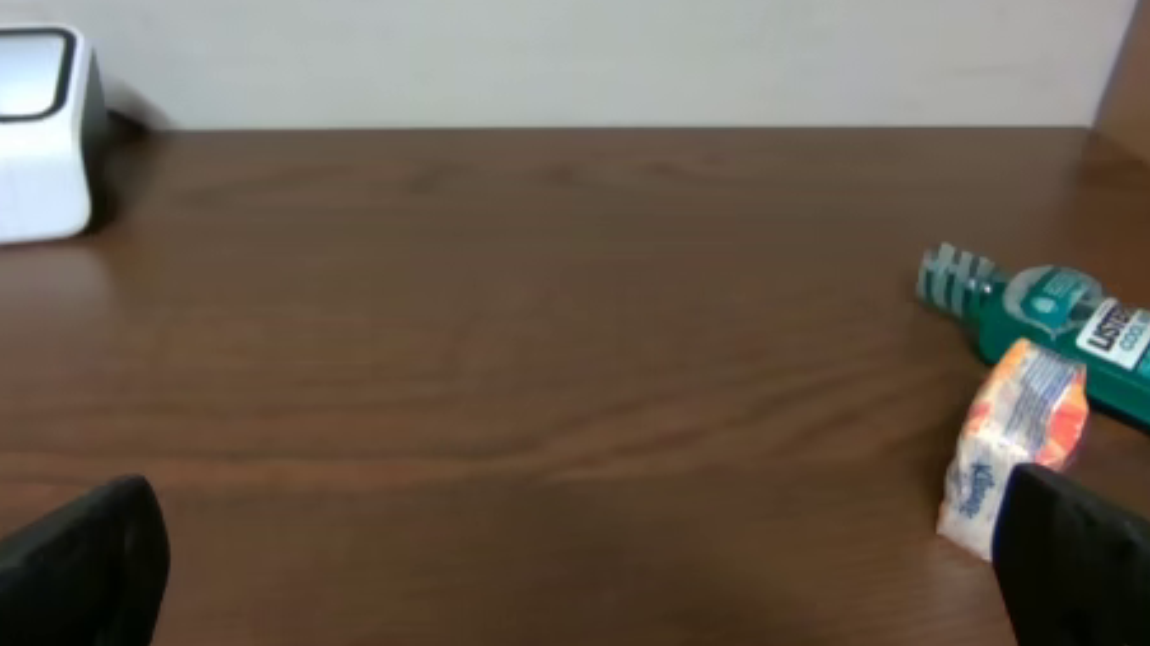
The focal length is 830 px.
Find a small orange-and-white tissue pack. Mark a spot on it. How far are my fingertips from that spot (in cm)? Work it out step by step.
Where the fingertips would meet: pixel (563, 550), depth ≈ 9.5 cm
Small orange-and-white tissue pack: pixel (1026, 413), depth ≈ 29.9 cm
Forward = object depth - fingertip depth = 29.9 - 9.5 = 20.4 cm
Right of the fingertips ≈ 16.8 cm
Down from the fingertips ≈ 2.6 cm
Distance = sqrt(forward^2 + right^2 + down^2) = sqrt(20.4^2 + 16.8^2 + 2.6^2) = 26.6 cm
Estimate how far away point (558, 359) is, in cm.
39.2
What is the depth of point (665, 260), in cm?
47.2
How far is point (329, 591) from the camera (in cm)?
27.8
